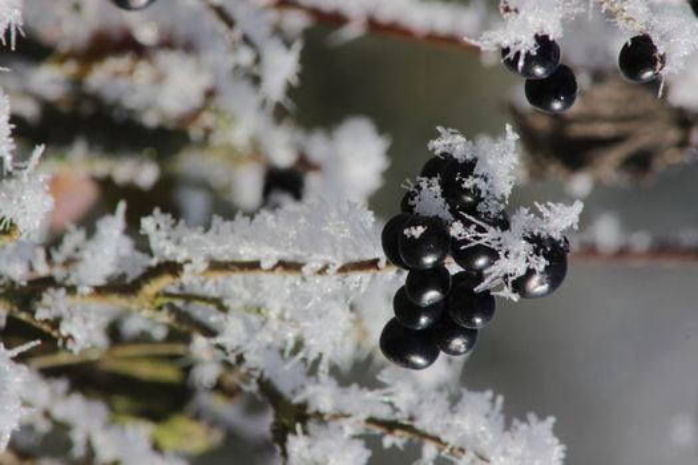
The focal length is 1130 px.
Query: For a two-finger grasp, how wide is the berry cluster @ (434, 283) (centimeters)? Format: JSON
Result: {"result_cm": 2.1}
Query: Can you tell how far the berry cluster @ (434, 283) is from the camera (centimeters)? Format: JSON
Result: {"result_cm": 13.4}
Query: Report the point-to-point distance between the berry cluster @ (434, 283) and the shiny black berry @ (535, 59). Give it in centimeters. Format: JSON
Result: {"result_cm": 3.2}
